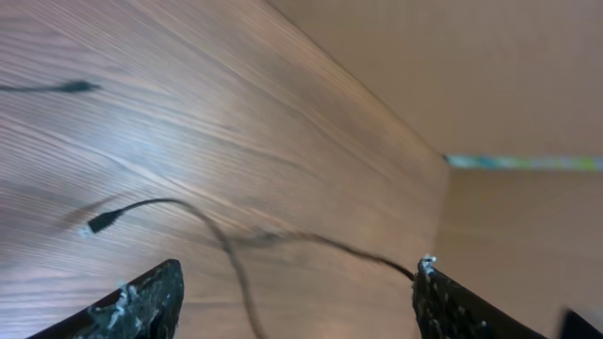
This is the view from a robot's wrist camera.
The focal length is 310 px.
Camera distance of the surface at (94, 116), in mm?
roughly 416 mm
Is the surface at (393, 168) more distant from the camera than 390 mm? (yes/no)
yes
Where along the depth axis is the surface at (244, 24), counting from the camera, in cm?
roughly 55 cm
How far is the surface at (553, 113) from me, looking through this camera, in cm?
roughly 64 cm
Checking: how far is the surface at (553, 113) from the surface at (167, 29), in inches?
roughly 30 in
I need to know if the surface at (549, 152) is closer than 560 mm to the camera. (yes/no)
no
